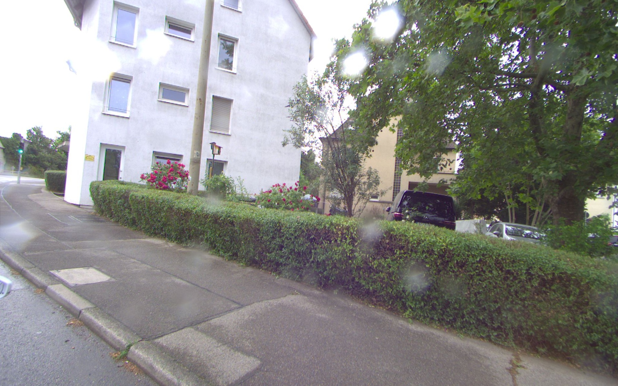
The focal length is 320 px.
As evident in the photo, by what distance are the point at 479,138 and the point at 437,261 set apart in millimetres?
3656

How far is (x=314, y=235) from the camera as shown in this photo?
15.9ft

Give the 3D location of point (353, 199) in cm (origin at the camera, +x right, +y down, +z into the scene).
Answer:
(102, -5, 752)

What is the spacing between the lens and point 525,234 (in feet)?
38.2

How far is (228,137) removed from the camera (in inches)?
560

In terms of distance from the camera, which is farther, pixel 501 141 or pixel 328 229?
pixel 501 141

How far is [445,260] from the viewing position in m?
3.74

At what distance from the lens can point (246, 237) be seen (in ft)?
18.3

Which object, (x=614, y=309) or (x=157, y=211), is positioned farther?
(x=157, y=211)

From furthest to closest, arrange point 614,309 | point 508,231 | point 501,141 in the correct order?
1. point 508,231
2. point 501,141
3. point 614,309

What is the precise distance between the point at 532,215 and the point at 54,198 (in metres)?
26.8

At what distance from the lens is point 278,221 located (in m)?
5.19

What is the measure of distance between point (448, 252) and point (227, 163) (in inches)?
476

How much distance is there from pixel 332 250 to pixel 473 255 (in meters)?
1.82

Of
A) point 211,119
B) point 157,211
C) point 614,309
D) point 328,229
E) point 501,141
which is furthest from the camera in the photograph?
point 211,119

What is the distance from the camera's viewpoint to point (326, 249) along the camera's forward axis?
492cm

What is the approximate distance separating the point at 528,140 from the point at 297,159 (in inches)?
418

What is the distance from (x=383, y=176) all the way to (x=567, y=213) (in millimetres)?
18873

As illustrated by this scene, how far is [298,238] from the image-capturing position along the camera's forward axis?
4.89m

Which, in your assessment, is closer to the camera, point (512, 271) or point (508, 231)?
point (512, 271)

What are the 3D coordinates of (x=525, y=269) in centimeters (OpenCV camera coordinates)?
(216, 66, 319)

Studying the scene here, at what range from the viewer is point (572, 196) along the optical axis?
749 cm

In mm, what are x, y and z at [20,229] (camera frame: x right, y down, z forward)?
(-6474, 588, 7088)
